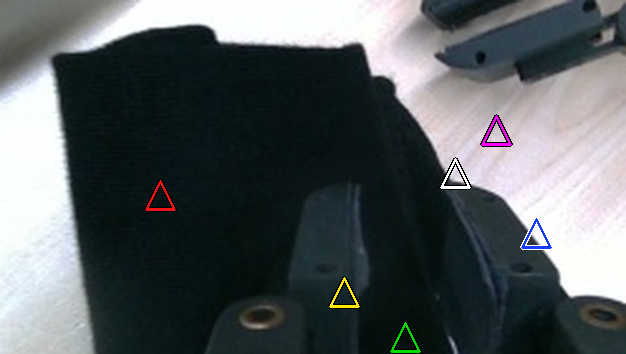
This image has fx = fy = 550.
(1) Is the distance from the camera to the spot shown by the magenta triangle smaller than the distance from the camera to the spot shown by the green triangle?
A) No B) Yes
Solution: A)
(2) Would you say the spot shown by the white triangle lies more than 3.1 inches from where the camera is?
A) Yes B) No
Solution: A)
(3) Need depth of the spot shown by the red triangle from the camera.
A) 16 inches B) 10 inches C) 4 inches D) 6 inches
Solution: C)
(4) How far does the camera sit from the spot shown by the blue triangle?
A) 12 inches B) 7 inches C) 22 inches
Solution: B)
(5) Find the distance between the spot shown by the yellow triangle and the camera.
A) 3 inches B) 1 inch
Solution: A)
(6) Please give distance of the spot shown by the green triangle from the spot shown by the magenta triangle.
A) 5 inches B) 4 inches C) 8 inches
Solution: B)
